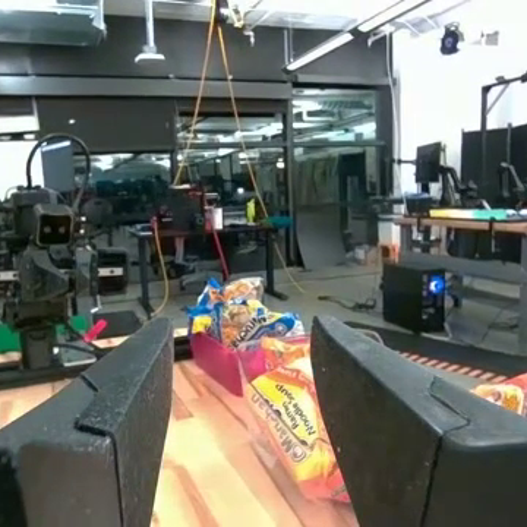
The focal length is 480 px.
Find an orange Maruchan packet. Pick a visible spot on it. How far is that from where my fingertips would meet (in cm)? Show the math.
Where the fingertips would meet: pixel (254, 343), depth ≈ 10.9 cm
Orange Maruchan packet: pixel (280, 394), depth ≈ 47.9 cm
Forward = object depth - fingertip depth = 47.9 - 10.9 = 37.0 cm
Right of the fingertips ≈ 6.2 cm
Down from the fingertips ≈ 11.5 cm
Total distance = √(forward² + right² + down²) = √(37.0² + 6.2² + 11.5²) = 39.2 cm
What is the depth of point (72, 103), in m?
4.707
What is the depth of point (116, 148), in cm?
486.5
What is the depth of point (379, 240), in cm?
596.2
